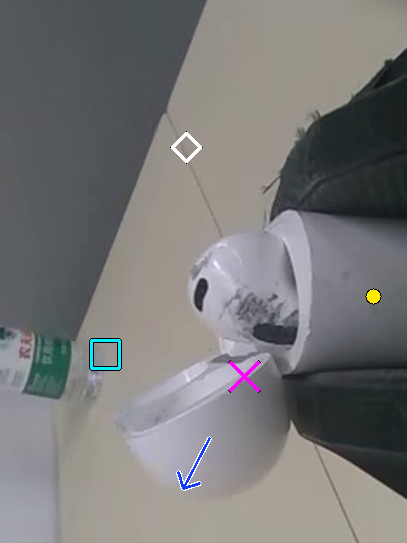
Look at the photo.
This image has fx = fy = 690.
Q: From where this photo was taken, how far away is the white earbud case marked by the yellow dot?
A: around 78 mm
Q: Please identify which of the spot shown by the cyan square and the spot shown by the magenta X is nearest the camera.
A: the spot shown by the magenta X
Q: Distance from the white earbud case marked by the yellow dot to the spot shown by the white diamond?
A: around 573 mm
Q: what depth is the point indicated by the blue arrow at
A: around 81 mm
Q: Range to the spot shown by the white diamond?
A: around 638 mm
